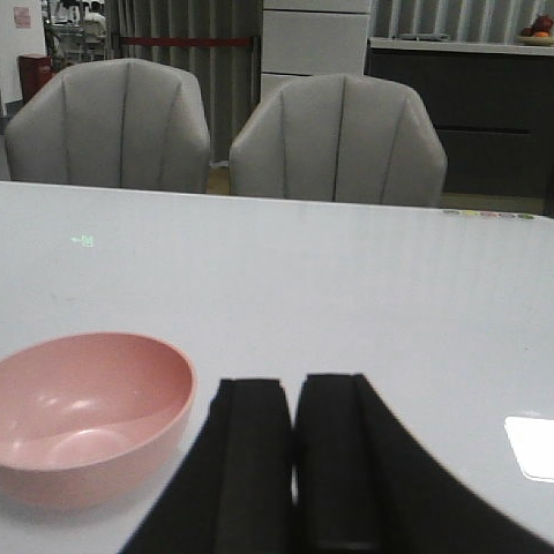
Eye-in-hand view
<question>the pink bowl at 74,410 less than 14 cm from the end effector fingertips</question>
<answer>nope</answer>
